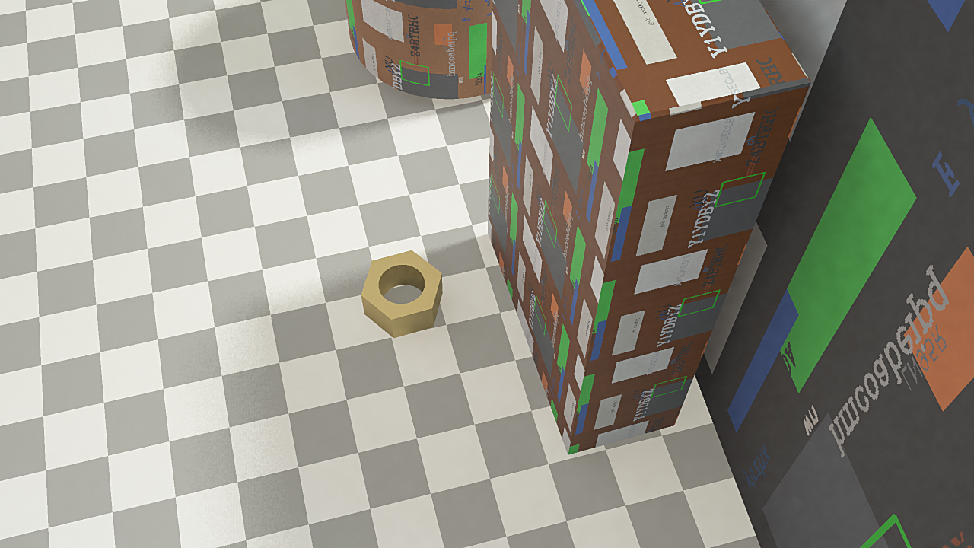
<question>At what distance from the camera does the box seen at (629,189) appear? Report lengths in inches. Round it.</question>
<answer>9</answer>
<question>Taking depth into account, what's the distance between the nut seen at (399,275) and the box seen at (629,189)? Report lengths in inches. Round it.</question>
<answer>7</answer>
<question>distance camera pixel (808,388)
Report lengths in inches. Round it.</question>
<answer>11</answer>
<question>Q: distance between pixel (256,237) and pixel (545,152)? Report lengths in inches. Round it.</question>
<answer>6</answer>
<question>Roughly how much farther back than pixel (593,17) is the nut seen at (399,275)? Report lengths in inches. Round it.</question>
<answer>6</answer>
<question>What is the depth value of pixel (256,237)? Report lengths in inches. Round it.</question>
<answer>15</answer>
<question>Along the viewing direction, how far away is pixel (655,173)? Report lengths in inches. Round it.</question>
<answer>9</answer>
